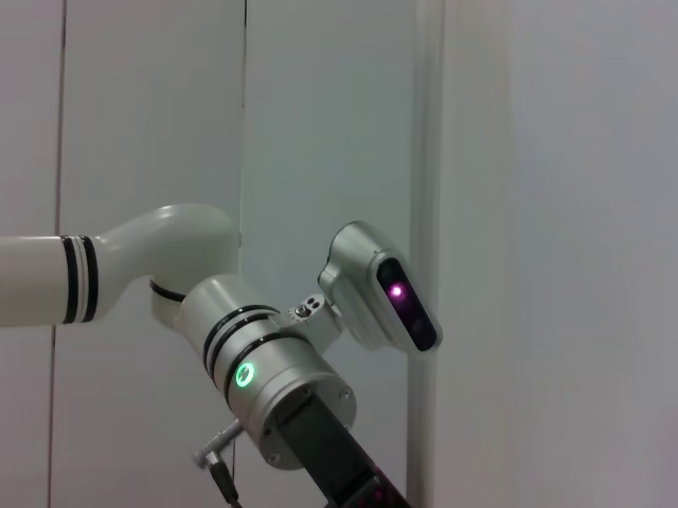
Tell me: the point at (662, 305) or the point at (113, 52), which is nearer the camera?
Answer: point at (662, 305)
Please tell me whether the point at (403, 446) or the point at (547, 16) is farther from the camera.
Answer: point at (403, 446)
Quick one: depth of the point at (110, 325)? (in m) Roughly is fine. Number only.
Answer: 1.3
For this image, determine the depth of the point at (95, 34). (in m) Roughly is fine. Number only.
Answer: 1.3
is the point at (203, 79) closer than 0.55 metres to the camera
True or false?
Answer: false
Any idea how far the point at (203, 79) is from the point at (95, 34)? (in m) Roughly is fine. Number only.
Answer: 0.2
